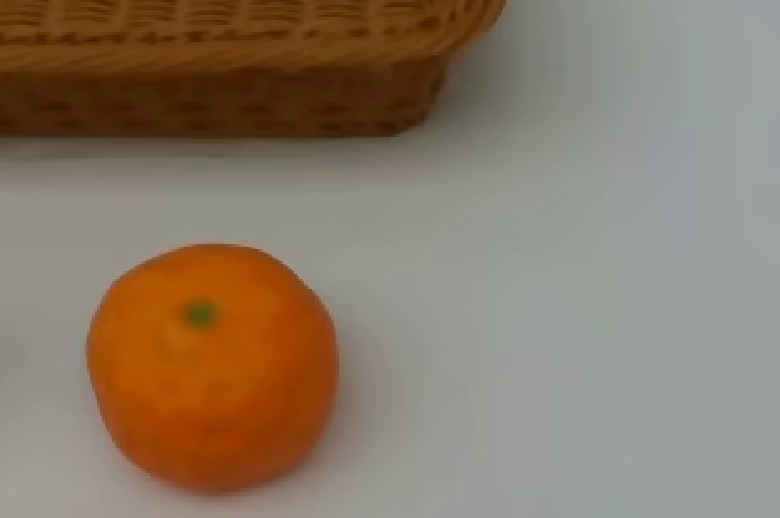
Which border of the image, left or right, is farther from the orange at [210, 347]?
Answer:
right
Turning the picture 90 degrees anticlockwise into portrait, which half would hold the orange at [210, 347], the top or bottom?
Answer:
bottom
